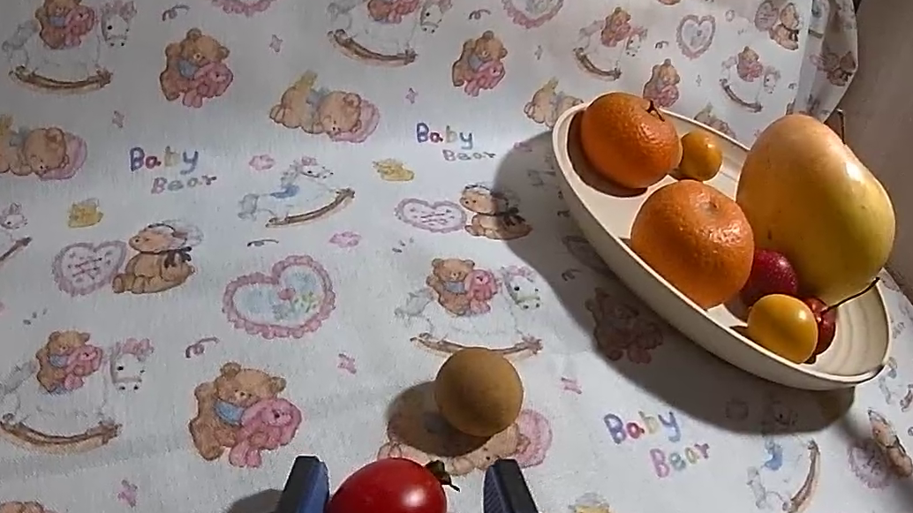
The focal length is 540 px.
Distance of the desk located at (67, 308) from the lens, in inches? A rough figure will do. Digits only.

6

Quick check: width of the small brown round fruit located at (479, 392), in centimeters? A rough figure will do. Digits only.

2

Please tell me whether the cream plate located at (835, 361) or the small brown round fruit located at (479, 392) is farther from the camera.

cream plate

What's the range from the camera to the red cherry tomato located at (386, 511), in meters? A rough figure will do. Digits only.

0.11

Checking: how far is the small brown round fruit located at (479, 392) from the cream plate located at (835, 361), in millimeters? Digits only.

185

